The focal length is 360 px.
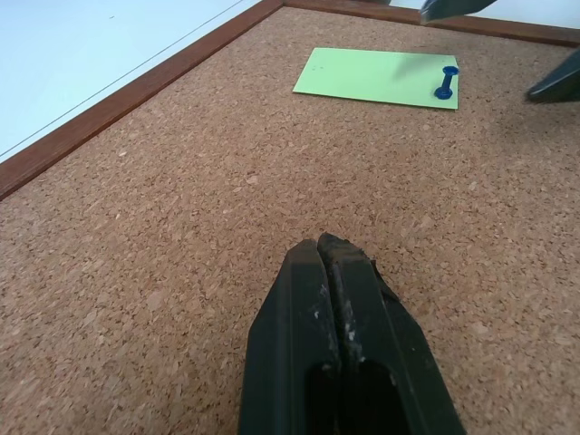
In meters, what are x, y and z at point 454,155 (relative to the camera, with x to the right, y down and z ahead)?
(0.064, -0.025, 0.139)

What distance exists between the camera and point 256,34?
0.222 metres

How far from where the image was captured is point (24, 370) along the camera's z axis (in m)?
0.095

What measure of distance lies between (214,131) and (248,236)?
62 millimetres

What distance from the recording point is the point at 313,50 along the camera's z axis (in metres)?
0.203

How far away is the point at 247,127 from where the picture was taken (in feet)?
0.520

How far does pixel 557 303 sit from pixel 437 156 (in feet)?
0.215

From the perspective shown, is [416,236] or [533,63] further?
[533,63]

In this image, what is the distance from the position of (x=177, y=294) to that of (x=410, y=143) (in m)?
0.106

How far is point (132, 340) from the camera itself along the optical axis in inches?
3.88

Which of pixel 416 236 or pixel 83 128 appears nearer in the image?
pixel 416 236

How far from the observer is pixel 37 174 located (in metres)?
0.151

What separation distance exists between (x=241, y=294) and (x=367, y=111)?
10.3cm

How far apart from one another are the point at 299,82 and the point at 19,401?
0.165 m

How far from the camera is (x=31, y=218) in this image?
0.131 metres

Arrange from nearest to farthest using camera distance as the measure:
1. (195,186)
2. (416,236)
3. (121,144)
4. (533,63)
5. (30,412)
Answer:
(30,412)
(416,236)
(195,186)
(121,144)
(533,63)

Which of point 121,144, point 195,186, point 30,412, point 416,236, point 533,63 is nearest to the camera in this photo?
point 30,412

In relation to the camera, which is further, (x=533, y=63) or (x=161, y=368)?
(x=533, y=63)

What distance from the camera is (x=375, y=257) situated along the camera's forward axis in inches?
4.36

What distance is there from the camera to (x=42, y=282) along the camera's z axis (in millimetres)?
113

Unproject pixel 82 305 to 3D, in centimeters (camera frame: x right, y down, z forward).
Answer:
(-6.3, 2.6, 10.6)

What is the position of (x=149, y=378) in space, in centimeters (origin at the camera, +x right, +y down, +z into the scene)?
(-3.7, 4.2, 9.2)

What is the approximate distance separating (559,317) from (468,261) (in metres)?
0.026
